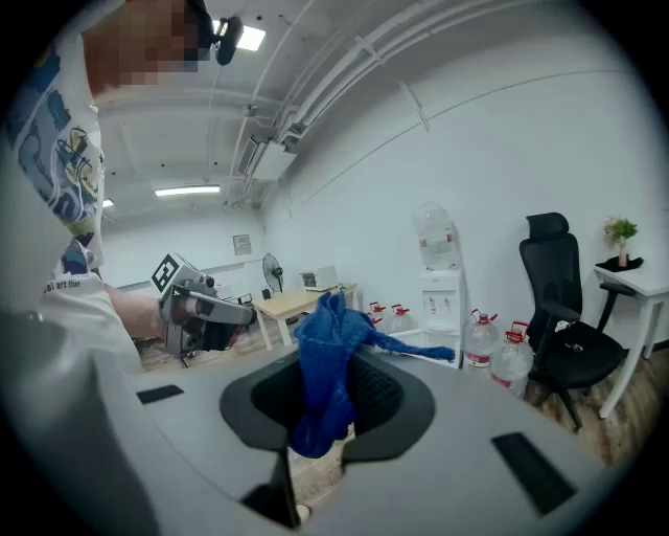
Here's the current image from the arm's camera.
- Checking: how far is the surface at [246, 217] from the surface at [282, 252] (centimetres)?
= 184.2
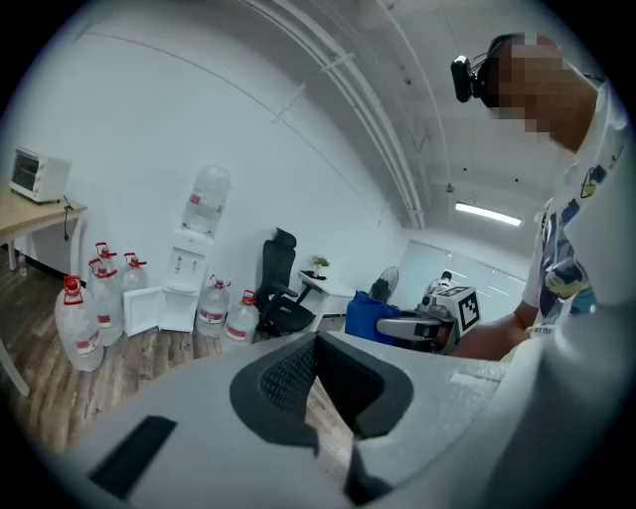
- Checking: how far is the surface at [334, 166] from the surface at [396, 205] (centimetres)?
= 226.8
